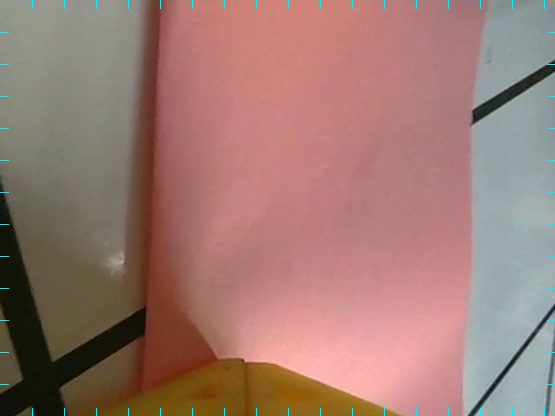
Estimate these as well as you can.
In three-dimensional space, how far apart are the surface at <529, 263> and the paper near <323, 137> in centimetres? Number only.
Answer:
13.2
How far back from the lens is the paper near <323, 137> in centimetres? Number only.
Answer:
10.6
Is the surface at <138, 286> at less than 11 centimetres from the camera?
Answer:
yes
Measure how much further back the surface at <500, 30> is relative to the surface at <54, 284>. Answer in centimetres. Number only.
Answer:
7.9
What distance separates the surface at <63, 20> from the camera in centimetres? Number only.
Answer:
6.5
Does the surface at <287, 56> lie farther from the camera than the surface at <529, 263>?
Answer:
no
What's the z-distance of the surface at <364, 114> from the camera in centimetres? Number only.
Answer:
11.5
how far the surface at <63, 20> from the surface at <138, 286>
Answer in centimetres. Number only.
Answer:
3.6
